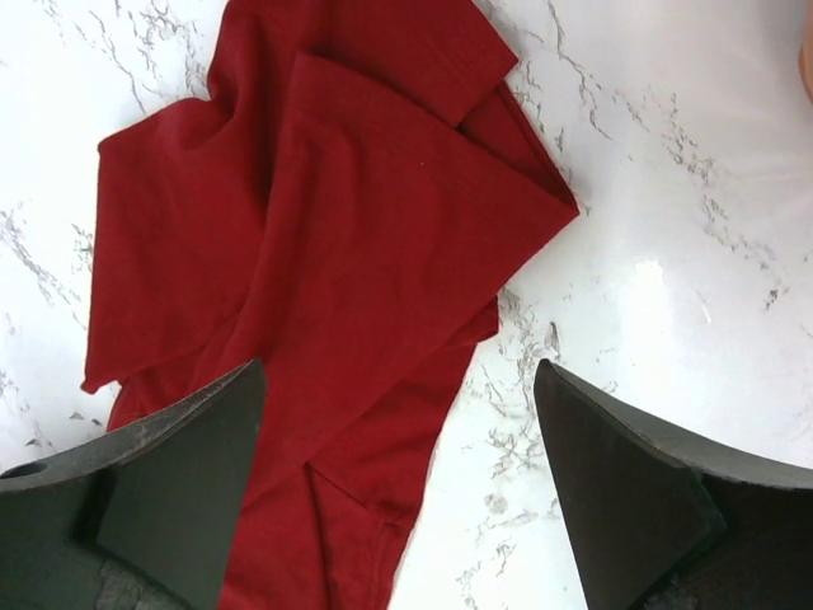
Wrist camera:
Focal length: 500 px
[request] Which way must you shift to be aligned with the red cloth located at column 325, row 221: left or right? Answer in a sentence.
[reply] Horizontally, the red cloth is offset from the gripper to the left.
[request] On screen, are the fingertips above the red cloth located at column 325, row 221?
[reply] No.
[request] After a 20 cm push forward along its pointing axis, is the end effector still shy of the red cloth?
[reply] No.
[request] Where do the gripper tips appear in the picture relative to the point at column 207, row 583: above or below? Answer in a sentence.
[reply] The gripper tips appear above the point at column 207, row 583 in the picture.
